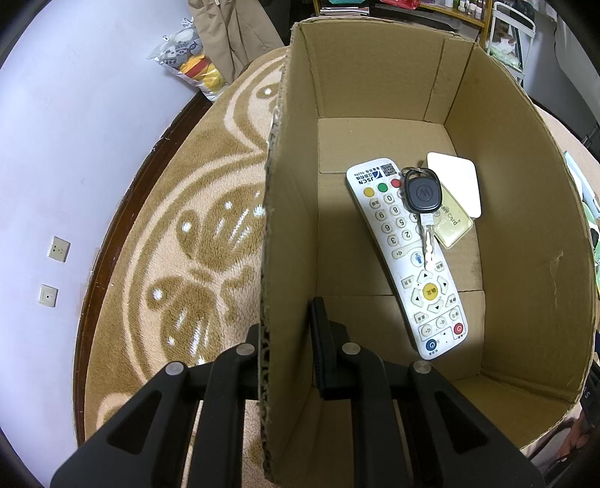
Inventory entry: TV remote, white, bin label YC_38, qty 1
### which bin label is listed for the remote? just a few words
Bin label YC_38

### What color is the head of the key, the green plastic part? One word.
Black

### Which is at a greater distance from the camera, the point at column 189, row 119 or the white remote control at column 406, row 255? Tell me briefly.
The point at column 189, row 119, I'd say.

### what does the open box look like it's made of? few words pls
corrugated brown cardboard

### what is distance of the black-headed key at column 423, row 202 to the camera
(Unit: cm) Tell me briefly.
Around 13.1 centimetres.

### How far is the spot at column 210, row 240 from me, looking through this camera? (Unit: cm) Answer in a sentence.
The camera is 20.8 centimetres from the spot at column 210, row 240.

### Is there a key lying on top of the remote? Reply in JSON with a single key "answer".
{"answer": "yes"}

